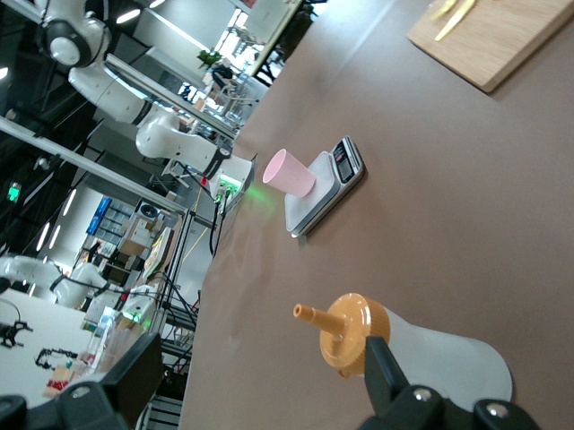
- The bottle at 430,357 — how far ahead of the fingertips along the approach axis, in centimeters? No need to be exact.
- 10 cm
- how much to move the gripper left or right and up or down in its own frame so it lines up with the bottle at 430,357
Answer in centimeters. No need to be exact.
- right: 12 cm, down: 7 cm
